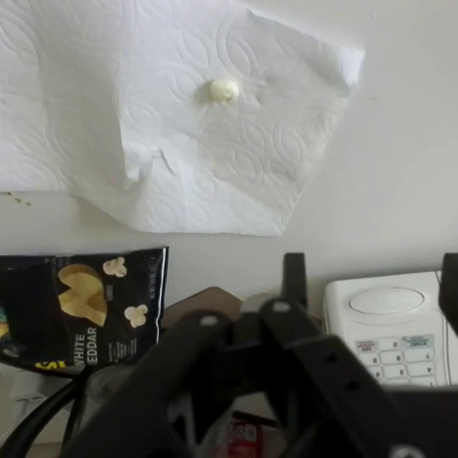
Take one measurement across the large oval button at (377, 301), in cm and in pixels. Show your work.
True span ≈ 6.6 cm
Edge pixels: (348, 303), (424, 298)
Apparent span = √((424 - 348)² + (303 - 298)²) = 76 px
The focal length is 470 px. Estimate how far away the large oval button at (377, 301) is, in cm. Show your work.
Distance from the camera = focal length × true span / apparent span = 470 × 6.6 / 76 = 40.8 cm
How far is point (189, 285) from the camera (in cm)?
44.8
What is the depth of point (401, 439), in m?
0.072
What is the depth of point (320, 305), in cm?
48.1
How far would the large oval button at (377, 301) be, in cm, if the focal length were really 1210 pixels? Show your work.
Distance from the camera = focal length × true span / apparent span = 1210 × 6.6 / 76 = 105.1 cm
